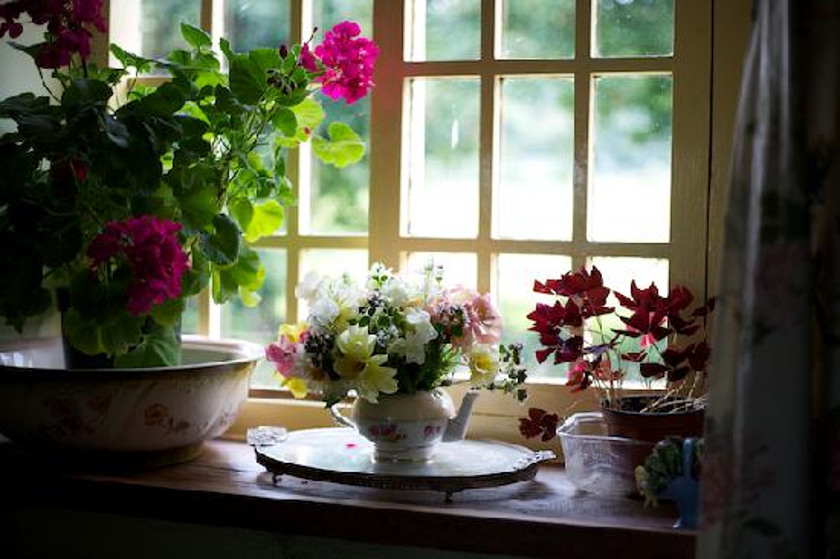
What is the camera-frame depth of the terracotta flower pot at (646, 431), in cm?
254.9
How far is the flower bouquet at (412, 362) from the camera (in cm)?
264.5
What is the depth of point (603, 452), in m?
2.586
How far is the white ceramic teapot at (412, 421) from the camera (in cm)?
264.4
